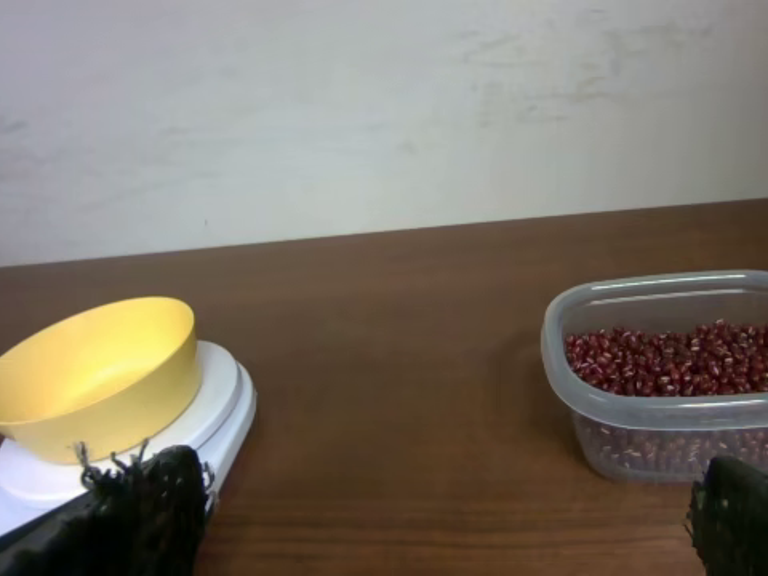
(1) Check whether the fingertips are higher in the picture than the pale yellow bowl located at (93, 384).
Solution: No.
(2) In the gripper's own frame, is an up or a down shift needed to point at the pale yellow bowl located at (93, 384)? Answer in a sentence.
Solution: For pointing at the pale yellow bowl located at (93, 384), the required vertical shift in the tool frame is down.
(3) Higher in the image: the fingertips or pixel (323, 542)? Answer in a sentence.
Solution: In the image, the fingertips appear higher than pixel (323, 542).
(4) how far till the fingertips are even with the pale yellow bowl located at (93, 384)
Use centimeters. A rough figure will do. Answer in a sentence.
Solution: To be level with the pale yellow bowl located at (93, 384), the gripper must still advance 22 centimeters.
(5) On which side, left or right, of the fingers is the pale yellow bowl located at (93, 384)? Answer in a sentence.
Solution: Relative to my fingers, the pale yellow bowl located at (93, 384) is on my left.
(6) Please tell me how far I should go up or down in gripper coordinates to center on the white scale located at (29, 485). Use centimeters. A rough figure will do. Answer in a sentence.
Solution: In the gripper frame, the vertical correction needed to align with the white scale located at (29, 485) is 15 centimeters down.
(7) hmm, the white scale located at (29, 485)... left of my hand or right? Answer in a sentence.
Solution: From the hand's current position, the white scale located at (29, 485) is to the left.
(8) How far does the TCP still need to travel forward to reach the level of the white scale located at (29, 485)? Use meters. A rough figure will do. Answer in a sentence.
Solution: Ignoring sideways offset, the white scale located at (29, 485) is ahead of the fingertips along the gripper's axis by 0.14 meters.
